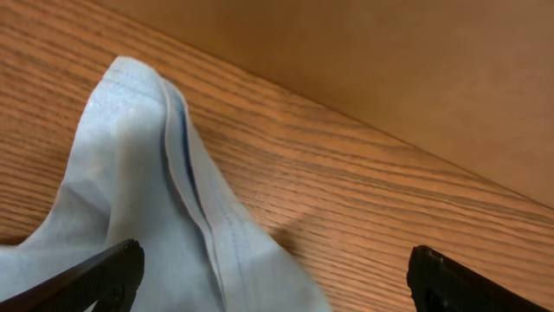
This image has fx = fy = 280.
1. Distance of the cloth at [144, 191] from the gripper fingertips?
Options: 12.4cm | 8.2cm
8.2cm
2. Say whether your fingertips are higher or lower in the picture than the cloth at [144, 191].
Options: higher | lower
lower
